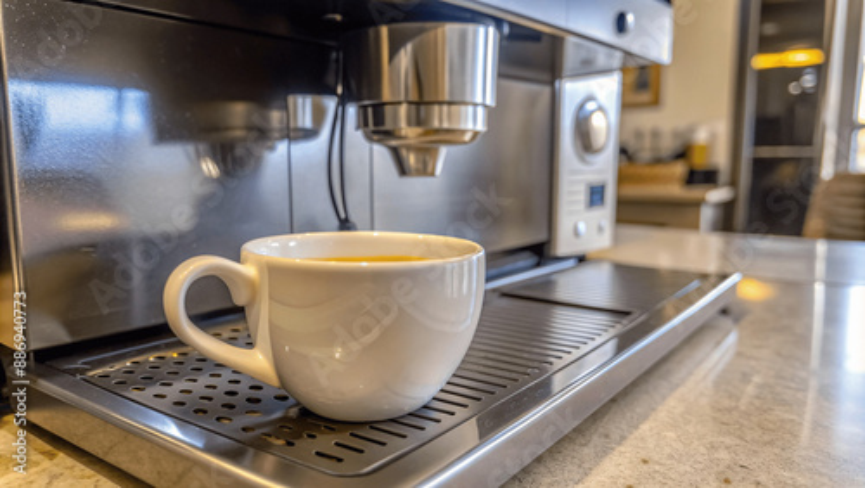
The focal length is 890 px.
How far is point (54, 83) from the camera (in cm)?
37.6
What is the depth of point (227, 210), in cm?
44.2
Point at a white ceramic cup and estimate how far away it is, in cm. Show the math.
Location: (345, 315)
Opposite edges: (165, 308), (476, 322)
Size in the image = sqrt((476 - 165)^2 + (322 - 308)^2) = 311 px
Real size: about 11.1 cm
Distance = focal length * real size / size in the image = 890 * 11.1 / 311 = 31.8 cm
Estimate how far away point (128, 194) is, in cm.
40.2
